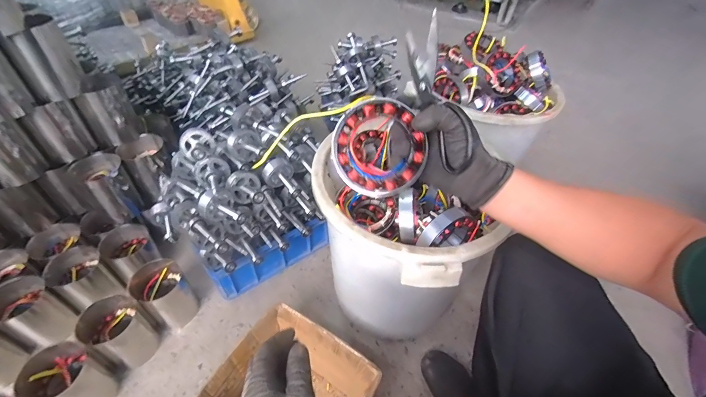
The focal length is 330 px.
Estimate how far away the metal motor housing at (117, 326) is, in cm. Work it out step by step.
Opposite edges: (83, 310), (157, 348)
Real size ≈ 20.5 cm
Size in pixels = √((157 − 83)² + (348 − 310)²) = 83 px
Distance from the camera = focal length × real size ÷ size in pixels = 330 × 20.5 ÷ 83 = 81.5 cm
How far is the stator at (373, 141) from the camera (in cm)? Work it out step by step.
Opposite edges: (379, 97), (379, 198)
Real size ≈ 12.7 cm
Size in pixels = 198 − 97 = 101 px
Distance from the camera = focal length × real size ÷ size in pixels = 330 × 12.7 ÷ 101 = 41.5 cm
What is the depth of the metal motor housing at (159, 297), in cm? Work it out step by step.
Opposite edges: (141, 266), (193, 318)
Real size ≈ 19.5 cm
Size in pixels = √((193 − 141)² + (318 − 266)²) = 74 px
Distance from the camera = focal length × real size ÷ size in pixels = 330 × 19.5 ÷ 74 = 87.0 cm
